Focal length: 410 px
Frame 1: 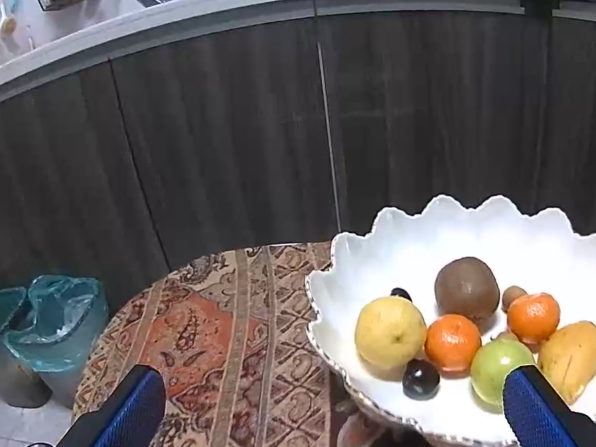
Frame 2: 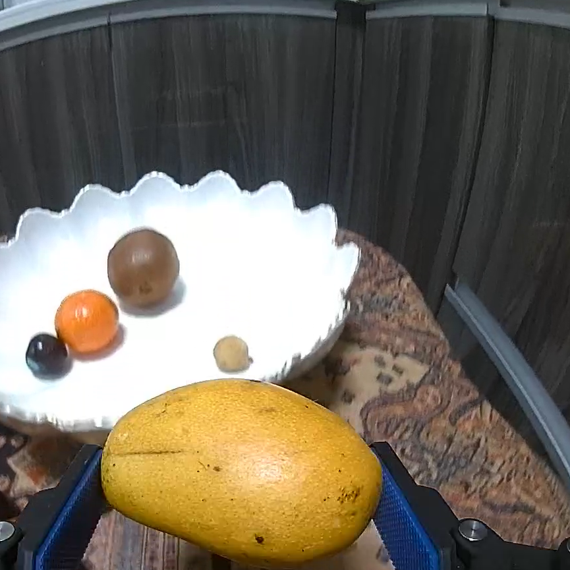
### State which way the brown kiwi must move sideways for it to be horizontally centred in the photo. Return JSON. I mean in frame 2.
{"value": "right"}

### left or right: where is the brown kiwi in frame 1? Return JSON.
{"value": "right"}

